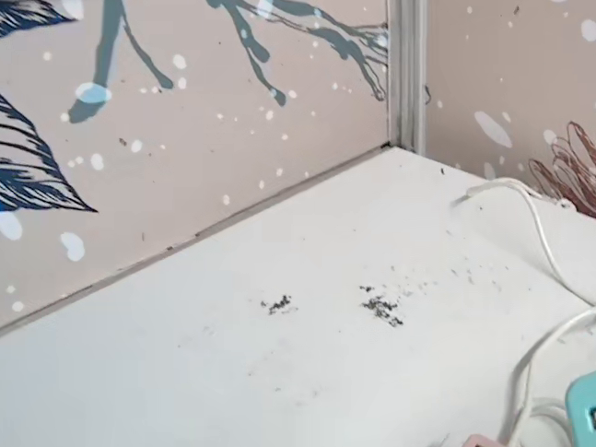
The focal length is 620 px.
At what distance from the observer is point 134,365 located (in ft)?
1.80

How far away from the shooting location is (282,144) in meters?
0.80

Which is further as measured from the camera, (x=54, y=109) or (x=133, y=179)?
(x=133, y=179)

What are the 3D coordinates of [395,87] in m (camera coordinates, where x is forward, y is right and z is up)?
(0.890, 0.142, 0.183)

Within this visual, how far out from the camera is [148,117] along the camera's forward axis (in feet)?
2.25

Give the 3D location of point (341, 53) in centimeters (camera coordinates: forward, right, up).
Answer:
(82.2, 6.1, 20.4)

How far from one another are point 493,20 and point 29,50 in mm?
483

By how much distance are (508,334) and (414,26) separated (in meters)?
0.47

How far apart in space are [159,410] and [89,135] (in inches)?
10.50

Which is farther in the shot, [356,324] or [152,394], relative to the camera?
[356,324]

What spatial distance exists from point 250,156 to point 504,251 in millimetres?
316

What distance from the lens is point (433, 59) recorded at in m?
0.85

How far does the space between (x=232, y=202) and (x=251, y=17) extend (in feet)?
0.64

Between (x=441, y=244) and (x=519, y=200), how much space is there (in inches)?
5.63

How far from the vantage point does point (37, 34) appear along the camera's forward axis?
0.60m

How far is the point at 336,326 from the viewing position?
0.56 m

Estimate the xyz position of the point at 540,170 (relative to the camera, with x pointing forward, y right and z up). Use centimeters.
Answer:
(77.6, 31.9, 6.7)

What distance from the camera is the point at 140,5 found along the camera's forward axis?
2.126 ft

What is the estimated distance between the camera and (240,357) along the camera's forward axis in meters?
0.54

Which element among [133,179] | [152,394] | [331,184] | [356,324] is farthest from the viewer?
[331,184]

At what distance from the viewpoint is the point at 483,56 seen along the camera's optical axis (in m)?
0.78

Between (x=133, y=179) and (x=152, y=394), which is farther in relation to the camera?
(x=133, y=179)

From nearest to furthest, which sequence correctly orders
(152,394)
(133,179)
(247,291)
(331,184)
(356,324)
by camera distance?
(152,394), (356,324), (247,291), (133,179), (331,184)
